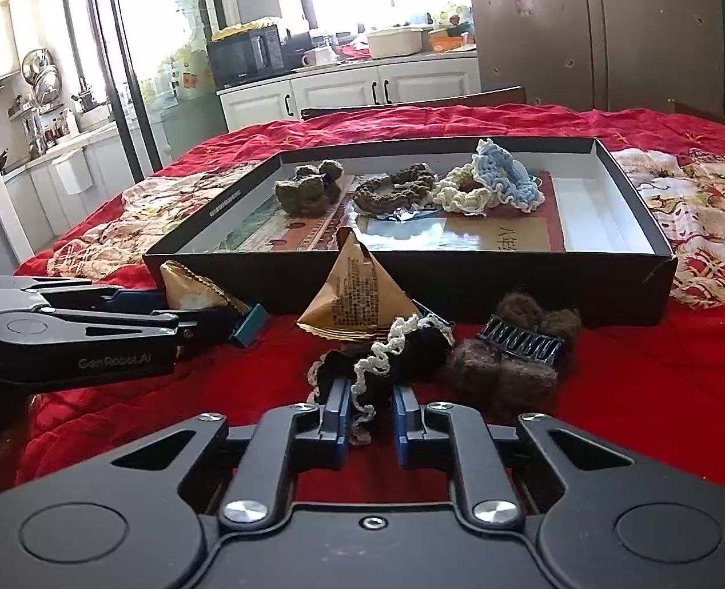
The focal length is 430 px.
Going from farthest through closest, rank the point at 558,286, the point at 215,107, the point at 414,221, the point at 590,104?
the point at 215,107
the point at 590,104
the point at 414,221
the point at 558,286

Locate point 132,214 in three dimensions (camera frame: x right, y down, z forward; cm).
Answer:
(-29.3, -10.0, 48.1)

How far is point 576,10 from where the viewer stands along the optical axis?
3.273 feet

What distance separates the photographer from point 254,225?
0.353 m

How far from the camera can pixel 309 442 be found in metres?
0.090

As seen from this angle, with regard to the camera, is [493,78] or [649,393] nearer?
[649,393]

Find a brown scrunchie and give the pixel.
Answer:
[393,187]

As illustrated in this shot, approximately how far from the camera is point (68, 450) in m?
0.173

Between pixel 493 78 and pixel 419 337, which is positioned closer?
pixel 419 337

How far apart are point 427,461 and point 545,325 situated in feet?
0.318

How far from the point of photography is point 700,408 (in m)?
0.133

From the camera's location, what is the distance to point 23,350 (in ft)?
0.378

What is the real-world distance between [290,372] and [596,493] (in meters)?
0.167

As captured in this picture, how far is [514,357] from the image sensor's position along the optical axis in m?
0.155

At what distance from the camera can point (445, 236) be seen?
0.923ft

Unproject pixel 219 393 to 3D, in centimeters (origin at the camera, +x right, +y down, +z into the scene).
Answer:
(-7.2, 5.0, 20.1)

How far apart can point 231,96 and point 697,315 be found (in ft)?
7.387

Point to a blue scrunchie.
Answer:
[507, 170]

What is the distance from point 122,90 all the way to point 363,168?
1.779m

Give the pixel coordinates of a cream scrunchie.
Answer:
[464,190]
